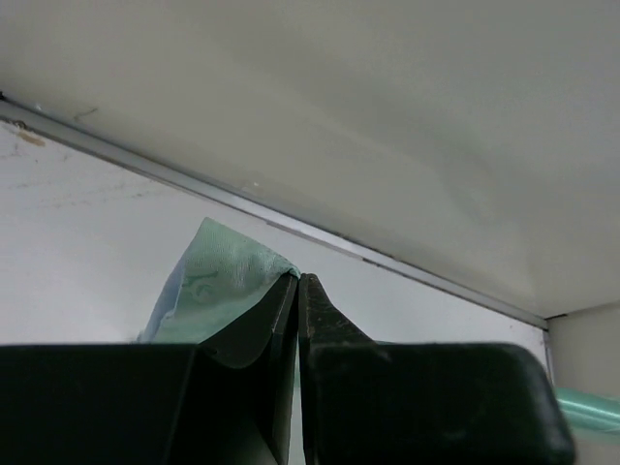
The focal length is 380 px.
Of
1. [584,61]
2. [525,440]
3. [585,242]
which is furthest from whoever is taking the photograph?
[585,242]

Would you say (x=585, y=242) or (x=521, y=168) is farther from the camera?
(x=585, y=242)

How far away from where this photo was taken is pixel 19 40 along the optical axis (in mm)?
410

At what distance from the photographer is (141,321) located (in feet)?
1.558

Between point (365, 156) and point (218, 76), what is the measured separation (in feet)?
0.674

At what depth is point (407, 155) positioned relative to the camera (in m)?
0.486

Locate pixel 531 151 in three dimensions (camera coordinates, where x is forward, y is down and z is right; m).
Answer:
(0.449, -0.103, 0.262)

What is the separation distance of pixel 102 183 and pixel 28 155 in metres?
0.089

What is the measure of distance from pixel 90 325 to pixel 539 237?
0.664 m

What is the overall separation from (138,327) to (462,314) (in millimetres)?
599

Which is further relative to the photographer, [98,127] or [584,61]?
[98,127]

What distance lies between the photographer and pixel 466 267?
2.442ft

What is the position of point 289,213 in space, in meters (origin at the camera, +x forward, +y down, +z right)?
(0.642, -0.041, -0.040)

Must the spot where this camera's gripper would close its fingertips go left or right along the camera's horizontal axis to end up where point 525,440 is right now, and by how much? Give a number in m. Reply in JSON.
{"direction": "right", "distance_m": 0.022}

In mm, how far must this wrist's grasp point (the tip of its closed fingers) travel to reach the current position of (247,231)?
458

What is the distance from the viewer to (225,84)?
16.73 inches

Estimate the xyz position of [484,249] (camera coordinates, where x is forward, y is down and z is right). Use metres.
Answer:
(0.673, 0.021, 0.307)

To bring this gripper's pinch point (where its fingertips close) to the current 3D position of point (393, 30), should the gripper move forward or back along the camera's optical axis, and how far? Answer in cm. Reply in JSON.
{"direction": "forward", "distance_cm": 19.3}

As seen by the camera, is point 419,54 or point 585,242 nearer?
point 419,54

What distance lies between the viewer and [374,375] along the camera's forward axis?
3.2 cm

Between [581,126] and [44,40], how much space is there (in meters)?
0.589

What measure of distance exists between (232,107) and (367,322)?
0.400 meters

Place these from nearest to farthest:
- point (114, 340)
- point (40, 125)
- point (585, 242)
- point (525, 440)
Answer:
point (525, 440)
point (114, 340)
point (40, 125)
point (585, 242)

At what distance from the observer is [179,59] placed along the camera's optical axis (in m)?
0.403

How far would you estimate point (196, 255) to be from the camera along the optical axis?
0.198 m

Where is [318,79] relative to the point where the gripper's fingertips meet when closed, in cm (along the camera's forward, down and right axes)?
(25.3, -18.5, 1.2)

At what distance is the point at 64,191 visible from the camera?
48.5 cm
